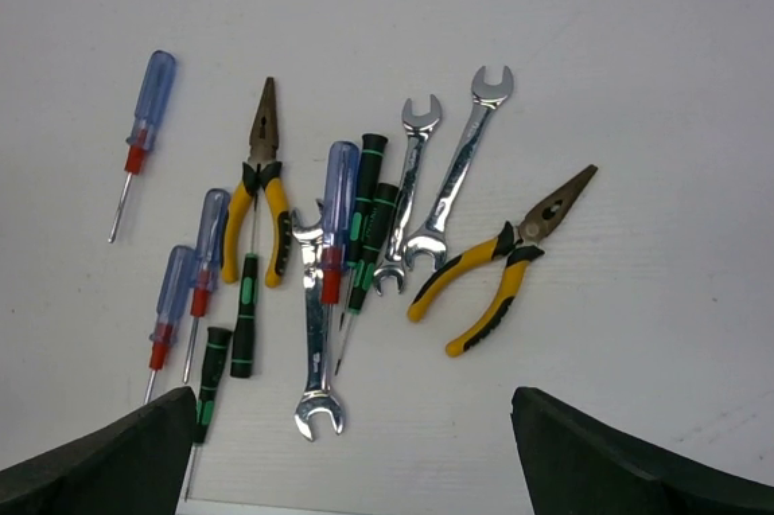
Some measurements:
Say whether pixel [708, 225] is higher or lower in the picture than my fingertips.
Higher
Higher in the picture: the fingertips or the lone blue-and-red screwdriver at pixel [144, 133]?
The lone blue-and-red screwdriver at pixel [144, 133]
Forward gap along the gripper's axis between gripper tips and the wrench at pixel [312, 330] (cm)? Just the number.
18.0
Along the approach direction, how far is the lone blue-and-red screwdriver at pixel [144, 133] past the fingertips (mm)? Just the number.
319
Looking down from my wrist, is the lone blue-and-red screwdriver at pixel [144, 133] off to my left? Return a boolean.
True
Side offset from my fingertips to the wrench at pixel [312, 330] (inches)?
left by 1.2
